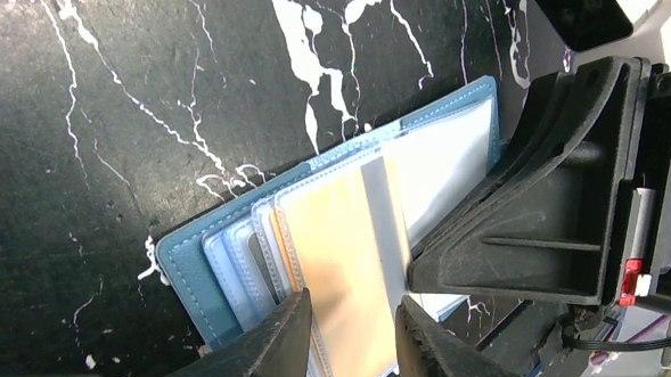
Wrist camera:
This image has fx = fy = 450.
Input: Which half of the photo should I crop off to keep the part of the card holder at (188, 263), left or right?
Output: Right.
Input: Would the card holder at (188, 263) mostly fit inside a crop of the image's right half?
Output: No.
